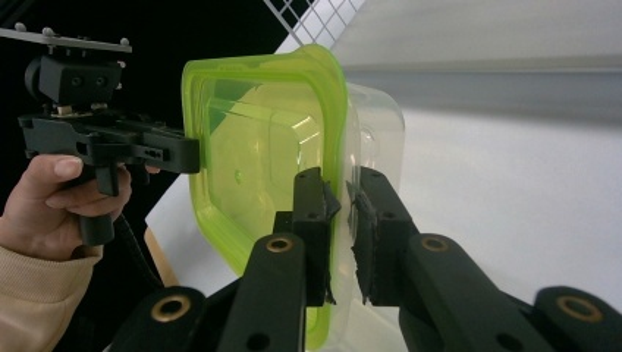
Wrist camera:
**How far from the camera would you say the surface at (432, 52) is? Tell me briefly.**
The range from the camera to the surface at (432, 52) is 28.0 cm.

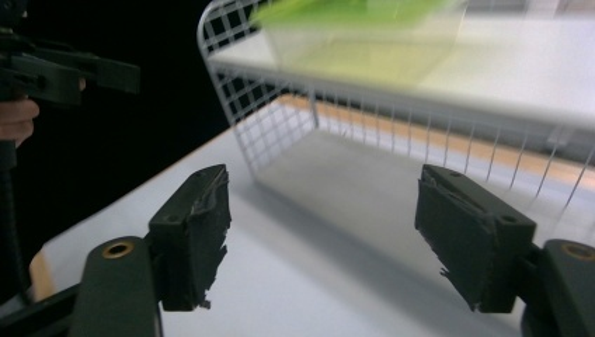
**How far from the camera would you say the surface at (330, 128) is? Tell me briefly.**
The range from the camera to the surface at (330, 128) is 54.0 cm.

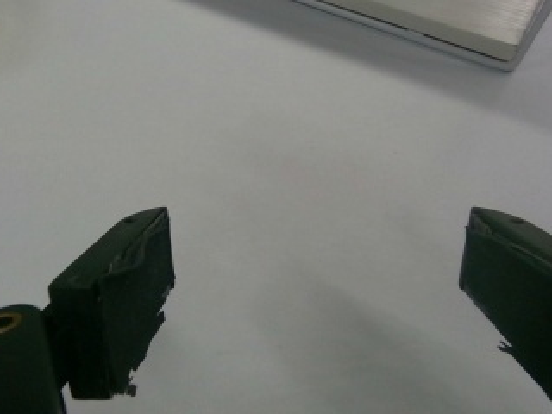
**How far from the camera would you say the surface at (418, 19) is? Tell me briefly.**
The range from the camera to the surface at (418, 19) is 22.0 cm.

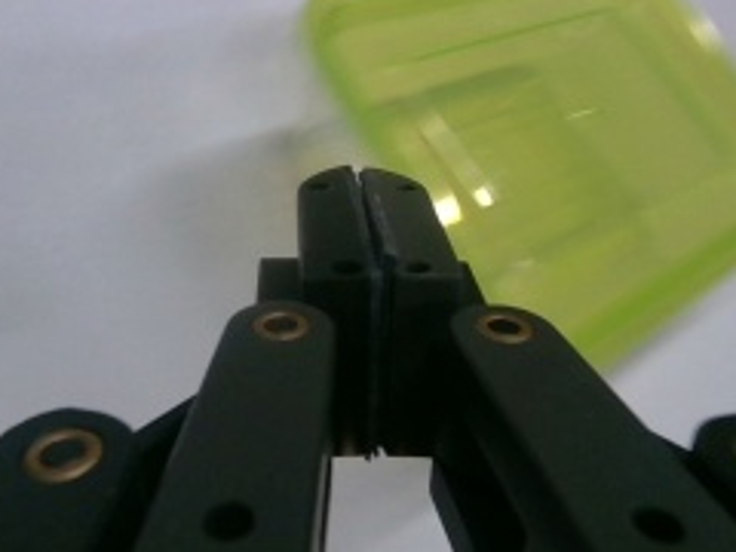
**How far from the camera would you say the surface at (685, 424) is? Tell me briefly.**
The range from the camera to the surface at (685, 424) is 22.0 cm.

